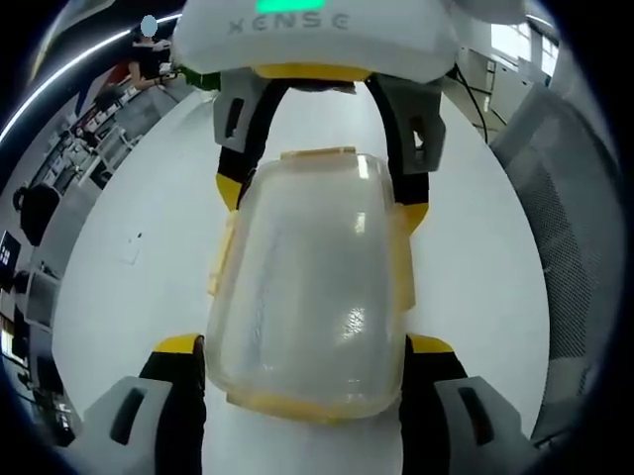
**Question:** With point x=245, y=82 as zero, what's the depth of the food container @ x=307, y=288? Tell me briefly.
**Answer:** Approximately 76 millimetres.

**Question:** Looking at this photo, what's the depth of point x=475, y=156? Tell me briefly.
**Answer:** Roughly 222 millimetres from the viewpoint.

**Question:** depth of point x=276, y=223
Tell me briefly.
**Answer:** Somewhere near 185 millimetres.

